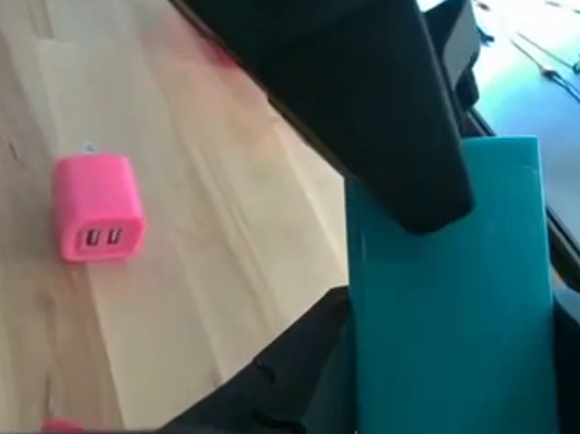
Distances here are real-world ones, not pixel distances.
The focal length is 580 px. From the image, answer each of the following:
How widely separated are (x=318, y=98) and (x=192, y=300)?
227mm

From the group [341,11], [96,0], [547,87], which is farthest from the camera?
[547,87]

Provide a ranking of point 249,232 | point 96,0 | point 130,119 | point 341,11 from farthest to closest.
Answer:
point 96,0, point 130,119, point 249,232, point 341,11

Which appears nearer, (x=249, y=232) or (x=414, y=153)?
(x=414, y=153)

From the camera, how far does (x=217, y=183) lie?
0.360 meters

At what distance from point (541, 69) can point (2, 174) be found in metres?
3.221

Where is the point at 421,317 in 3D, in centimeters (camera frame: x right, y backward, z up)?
(2.1, -9.1, -1.6)

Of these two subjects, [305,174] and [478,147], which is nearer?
[478,147]

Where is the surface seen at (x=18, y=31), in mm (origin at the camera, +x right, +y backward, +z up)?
(-162, -388, 114)

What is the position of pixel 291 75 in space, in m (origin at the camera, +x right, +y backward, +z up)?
(0.001, -0.085, 0.021)

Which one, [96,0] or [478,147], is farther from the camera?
[96,0]

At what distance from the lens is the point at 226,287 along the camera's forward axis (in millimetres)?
310

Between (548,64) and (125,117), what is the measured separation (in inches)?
127.75

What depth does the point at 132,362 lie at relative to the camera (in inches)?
10.58

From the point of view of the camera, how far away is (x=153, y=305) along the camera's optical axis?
0.291m

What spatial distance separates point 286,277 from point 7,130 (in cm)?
16.3

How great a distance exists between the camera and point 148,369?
26.8cm

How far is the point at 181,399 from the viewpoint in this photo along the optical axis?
26.4 cm

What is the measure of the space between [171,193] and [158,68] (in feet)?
0.379

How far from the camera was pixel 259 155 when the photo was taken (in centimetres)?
39.0

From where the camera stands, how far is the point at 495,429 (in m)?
0.087

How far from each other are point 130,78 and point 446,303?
1.129 ft

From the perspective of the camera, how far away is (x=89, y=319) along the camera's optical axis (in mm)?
275
